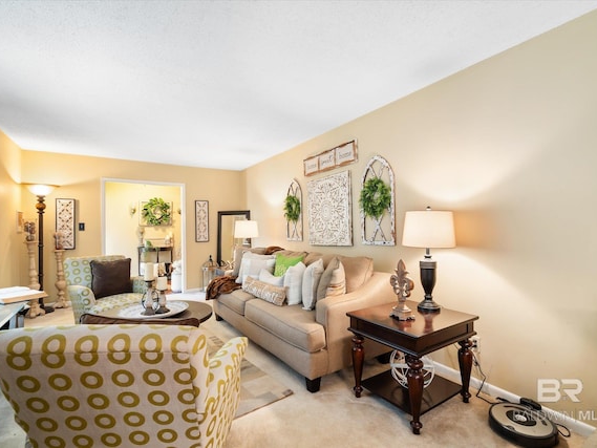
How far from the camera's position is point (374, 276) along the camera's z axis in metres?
2.79

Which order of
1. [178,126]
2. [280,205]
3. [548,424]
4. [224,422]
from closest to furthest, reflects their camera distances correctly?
[224,422], [548,424], [178,126], [280,205]

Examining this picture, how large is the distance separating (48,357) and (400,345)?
5.63 ft

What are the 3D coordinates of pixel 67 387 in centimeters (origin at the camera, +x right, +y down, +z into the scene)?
(-75, 53, 101)

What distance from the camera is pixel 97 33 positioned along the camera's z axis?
75.4 inches

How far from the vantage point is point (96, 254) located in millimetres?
4992

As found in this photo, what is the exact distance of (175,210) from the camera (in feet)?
23.9

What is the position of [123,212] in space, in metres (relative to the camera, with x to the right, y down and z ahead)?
(-3.87, -0.26, 6.86)

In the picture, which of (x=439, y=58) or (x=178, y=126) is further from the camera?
(x=178, y=126)

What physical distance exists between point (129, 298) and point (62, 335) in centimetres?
266

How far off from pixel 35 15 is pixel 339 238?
118 inches

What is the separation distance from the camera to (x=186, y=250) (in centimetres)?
575

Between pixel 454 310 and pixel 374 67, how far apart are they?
2.01 m

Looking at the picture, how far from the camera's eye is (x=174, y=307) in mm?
2683

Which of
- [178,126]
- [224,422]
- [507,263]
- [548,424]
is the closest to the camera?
[224,422]

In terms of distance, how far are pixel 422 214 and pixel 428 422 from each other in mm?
1356

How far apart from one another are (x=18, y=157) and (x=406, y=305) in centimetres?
540

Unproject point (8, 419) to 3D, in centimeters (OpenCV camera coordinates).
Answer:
(-188, 127, 203)

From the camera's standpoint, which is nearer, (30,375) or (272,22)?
(30,375)

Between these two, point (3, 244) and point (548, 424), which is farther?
point (3, 244)

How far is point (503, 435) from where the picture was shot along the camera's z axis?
5.63 ft

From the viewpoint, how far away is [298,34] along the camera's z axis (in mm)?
1932

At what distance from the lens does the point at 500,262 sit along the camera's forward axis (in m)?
2.14
